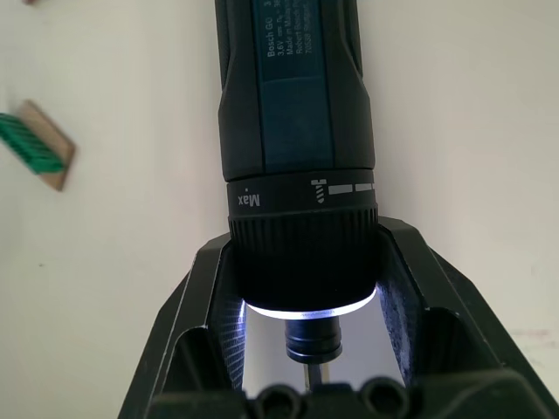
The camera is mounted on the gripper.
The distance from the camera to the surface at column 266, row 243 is 0.08 m.
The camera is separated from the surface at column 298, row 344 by 0.09 m.
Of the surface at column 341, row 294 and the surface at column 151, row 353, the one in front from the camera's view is the surface at column 151, row 353.
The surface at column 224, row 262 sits 0.08 m from the camera.
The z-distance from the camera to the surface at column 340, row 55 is 0.08 m.
